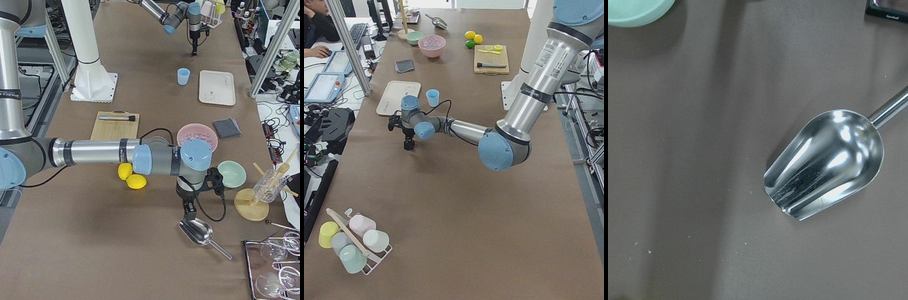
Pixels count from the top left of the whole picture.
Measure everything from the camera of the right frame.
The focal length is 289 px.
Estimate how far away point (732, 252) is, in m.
0.357
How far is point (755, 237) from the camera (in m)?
0.358
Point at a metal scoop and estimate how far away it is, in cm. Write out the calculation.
Location: (829, 162)
Opposite edges: (781, 210), (902, 89)
Apparent span = √((902 − 781)² + (210 − 89)²) = 171 px
Real span ≈ 19.8 cm
Depth = focal length × real span / apparent span = 289 × 19.8 / 171 = 33.5 cm
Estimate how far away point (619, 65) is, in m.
0.354
